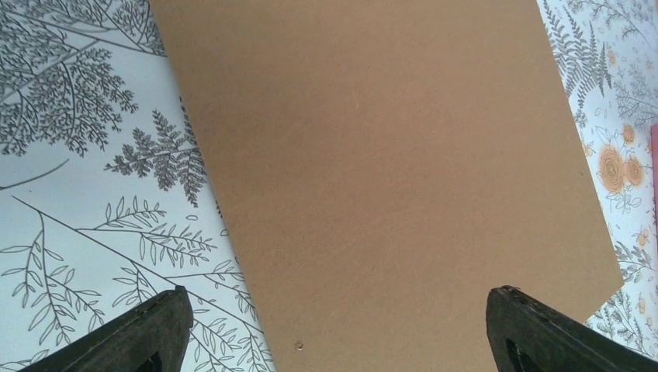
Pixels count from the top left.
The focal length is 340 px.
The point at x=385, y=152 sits 8.0 inches from the camera.
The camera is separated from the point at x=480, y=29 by 10.0 inches.
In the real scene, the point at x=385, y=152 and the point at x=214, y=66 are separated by 4.1 inches, point to point.
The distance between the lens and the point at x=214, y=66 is 6.5 inches.
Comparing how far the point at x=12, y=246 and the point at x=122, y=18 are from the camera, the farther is the point at x=122, y=18.
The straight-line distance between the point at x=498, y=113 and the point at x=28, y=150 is 10.9 inches.
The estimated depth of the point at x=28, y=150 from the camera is 5.2 inches.
